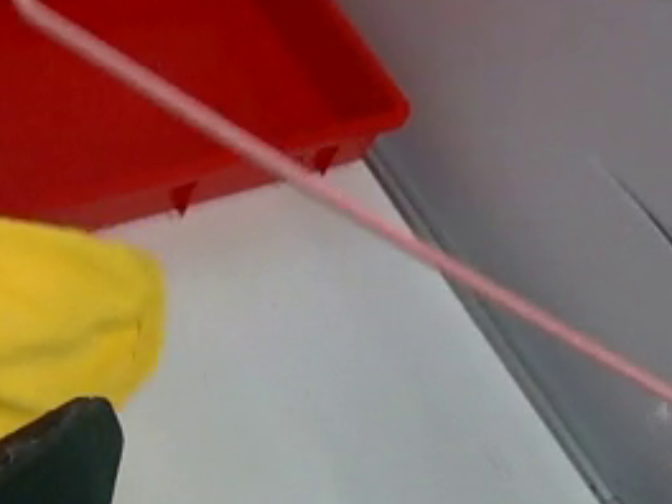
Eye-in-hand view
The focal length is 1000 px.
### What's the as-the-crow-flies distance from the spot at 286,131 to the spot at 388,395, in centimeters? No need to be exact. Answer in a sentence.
The spot at 286,131 and the spot at 388,395 are 28 centimeters apart.

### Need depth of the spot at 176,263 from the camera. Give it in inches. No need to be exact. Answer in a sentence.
The spot at 176,263 is at a depth of 32 inches.

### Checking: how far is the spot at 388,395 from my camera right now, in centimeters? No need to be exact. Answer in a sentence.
The z-distance from the camera to the spot at 388,395 is 80 centimeters.

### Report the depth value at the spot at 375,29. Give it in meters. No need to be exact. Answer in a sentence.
The distance between the lens and the spot at 375,29 is 1.01 meters.

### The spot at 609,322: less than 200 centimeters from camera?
yes

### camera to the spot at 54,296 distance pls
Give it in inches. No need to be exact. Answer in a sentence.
The spot at 54,296 is at a depth of 19 inches.

